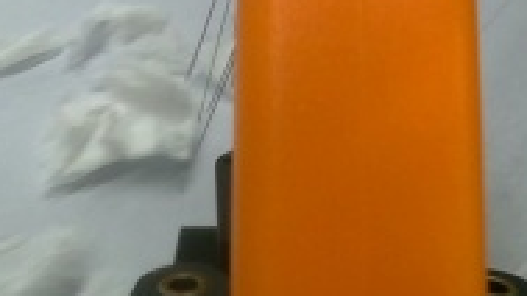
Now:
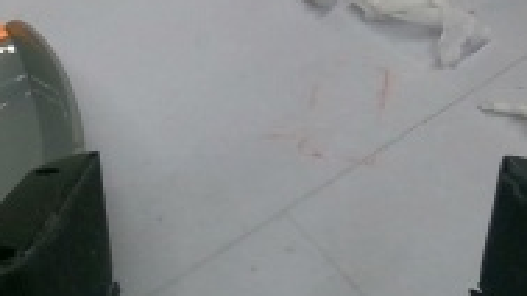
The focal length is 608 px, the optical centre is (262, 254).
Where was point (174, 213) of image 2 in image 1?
out of view
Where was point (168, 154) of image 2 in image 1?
out of view
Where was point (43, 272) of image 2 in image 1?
on the gripper
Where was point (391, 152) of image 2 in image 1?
out of view
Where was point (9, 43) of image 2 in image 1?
out of view
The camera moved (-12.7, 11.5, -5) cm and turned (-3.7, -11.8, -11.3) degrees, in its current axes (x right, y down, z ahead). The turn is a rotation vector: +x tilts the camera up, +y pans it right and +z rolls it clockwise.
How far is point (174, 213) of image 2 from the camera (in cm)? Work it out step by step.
Same point in image 1: out of view, so can't triangulate
Depth by eye: about 17.6 cm
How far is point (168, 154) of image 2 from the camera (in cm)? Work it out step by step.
Same point in image 1: out of view, so can't triangulate
Depth by eye: about 18.7 cm
